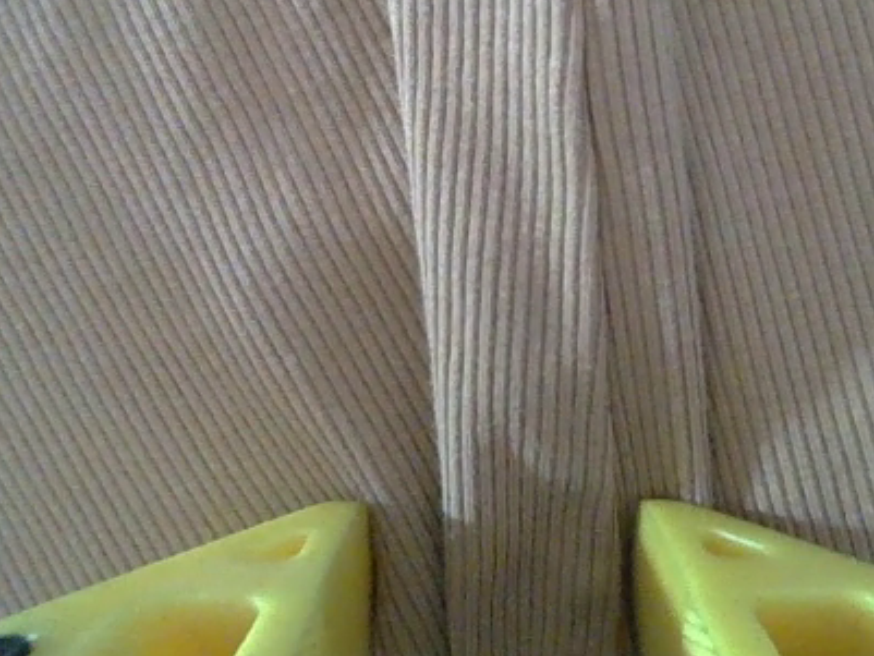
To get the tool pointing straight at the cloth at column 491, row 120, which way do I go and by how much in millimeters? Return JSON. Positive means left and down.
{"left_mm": 1, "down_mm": -44}
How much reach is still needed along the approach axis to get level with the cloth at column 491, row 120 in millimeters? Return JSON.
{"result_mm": 15}
